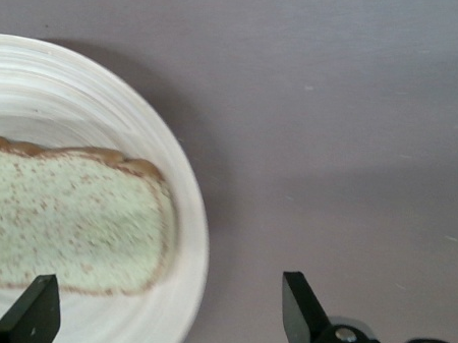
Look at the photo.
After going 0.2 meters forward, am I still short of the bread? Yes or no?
No.
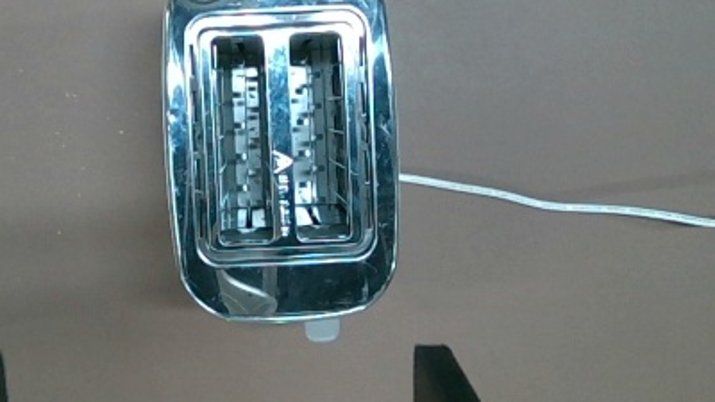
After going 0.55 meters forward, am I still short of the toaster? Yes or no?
No.
